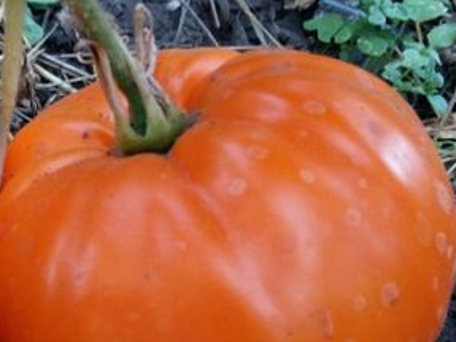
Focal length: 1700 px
Camera distance of the tomato calyx at pixel x=151, y=97 in centimetres? Return JSON.

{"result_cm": 36.9}

